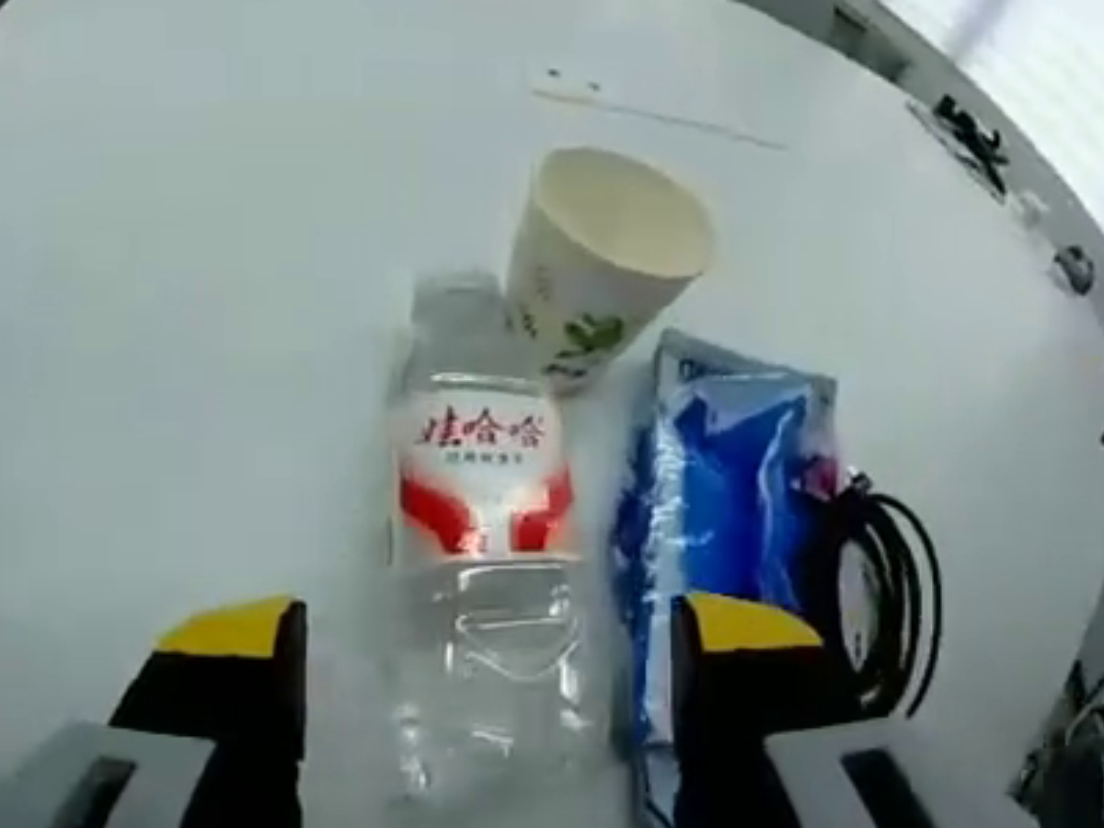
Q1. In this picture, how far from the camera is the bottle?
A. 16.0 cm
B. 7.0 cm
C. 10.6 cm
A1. A

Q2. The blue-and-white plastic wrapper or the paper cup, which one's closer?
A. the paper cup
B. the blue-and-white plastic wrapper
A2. A

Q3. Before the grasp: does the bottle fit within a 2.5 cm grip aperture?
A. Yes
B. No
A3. B

